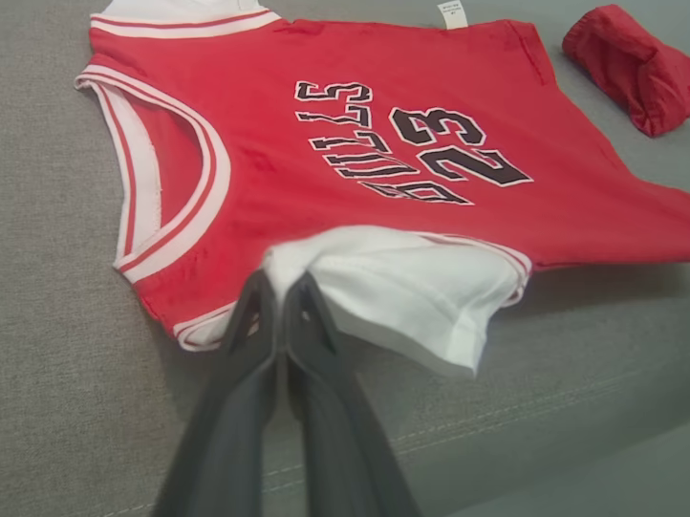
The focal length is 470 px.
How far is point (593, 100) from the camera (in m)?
0.494
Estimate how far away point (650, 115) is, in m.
0.470
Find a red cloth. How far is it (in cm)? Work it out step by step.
Position in the image: (644, 73)
Endpoints: (588, 12), (688, 116)
Size in the image = √((688 − 588)² + (116 − 12)²) = 144 px
Actual size ≈ 14.7 cm
Distance = focal length × actual size ÷ size in the image = 470 × 14.7 ÷ 144 = 48.0 cm
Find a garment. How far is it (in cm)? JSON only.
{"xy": [368, 154], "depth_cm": 32.3}
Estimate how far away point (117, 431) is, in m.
0.213
